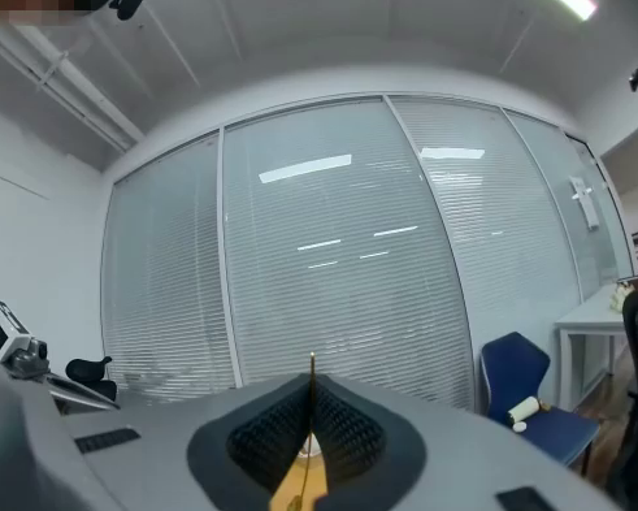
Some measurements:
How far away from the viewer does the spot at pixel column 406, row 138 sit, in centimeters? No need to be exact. The spot at pixel column 406, row 138 is at a depth of 103 cm.
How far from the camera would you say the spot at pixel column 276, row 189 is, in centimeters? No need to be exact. From the viewpoint of this photo, the spot at pixel column 276, row 189 is 99 cm away.
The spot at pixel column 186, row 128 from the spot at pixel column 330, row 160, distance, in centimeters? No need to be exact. Taking depth into account, the spot at pixel column 186, row 128 and the spot at pixel column 330, row 160 are 117 cm apart.
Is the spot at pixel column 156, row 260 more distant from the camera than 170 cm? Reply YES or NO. NO
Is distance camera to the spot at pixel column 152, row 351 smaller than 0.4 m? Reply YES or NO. NO
